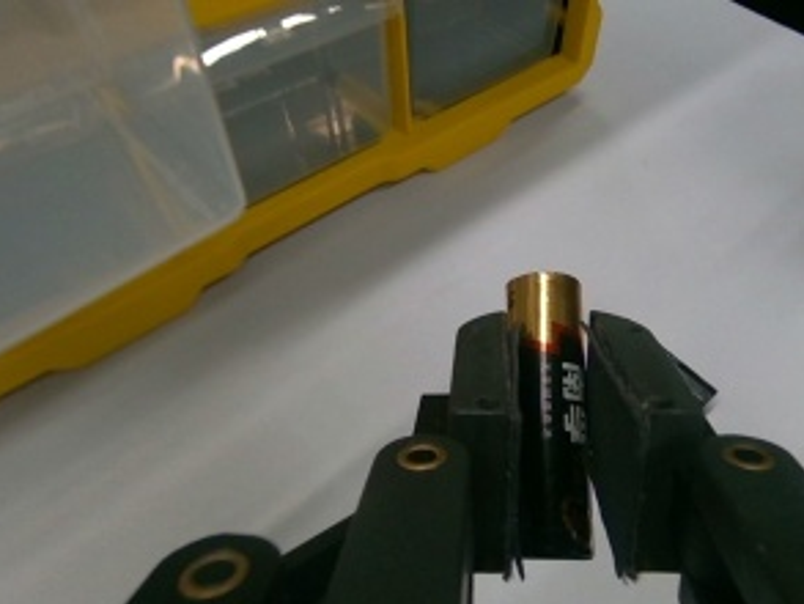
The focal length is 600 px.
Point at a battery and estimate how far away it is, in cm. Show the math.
Position in the image: (544, 295)
Edge pixels: (543, 272), (557, 554)
Size in the image = sqrt((557 - 543)**2 + (554 - 272)**2) = 282 px
Real size ~ 4.2 cm
Depth = focal length * real size / size in the image = 600 * 4.2 / 282 = 8.9 cm
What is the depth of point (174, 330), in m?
0.253
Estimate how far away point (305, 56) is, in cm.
24.1
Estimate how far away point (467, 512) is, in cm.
6.4
